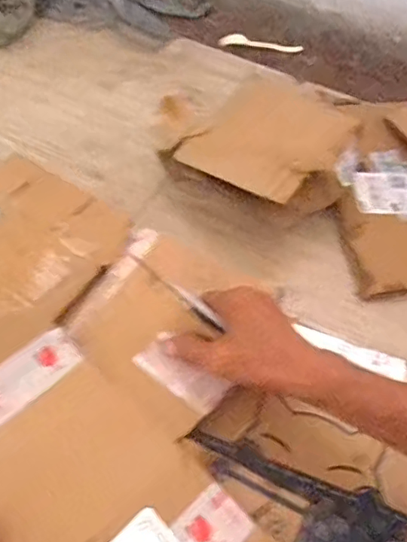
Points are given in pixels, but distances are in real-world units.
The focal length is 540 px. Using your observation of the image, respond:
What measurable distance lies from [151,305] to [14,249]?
149mm

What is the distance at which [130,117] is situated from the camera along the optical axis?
86.7 cm

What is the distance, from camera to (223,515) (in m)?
0.398

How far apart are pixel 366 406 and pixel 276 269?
36.6 cm

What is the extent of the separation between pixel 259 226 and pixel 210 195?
0.270 ft

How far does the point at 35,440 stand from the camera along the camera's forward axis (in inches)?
16.29

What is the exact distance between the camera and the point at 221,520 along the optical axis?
0.396 meters

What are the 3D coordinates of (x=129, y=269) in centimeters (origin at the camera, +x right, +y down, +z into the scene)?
(-7.2, -0.2, 53.1)

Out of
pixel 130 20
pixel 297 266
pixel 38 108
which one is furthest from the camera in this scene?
pixel 130 20

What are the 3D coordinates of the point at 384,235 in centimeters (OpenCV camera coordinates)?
(24.3, -4.8, 72.1)

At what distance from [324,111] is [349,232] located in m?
0.161

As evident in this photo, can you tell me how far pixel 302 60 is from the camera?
96.2cm

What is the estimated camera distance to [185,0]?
3.436 ft

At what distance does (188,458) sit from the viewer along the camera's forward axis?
1.378ft

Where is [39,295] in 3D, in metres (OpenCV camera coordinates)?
(-0.154, 0.023, 0.515)

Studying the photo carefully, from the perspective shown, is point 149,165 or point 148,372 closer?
point 148,372

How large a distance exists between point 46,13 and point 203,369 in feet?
2.644

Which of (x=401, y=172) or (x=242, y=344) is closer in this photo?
(x=242, y=344)

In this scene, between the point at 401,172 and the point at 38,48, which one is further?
the point at 38,48

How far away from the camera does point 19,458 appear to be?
402 mm

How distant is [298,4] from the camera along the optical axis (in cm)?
110.1

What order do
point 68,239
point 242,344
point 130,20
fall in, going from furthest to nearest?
1. point 130,20
2. point 68,239
3. point 242,344

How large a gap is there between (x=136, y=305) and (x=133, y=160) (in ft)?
1.145
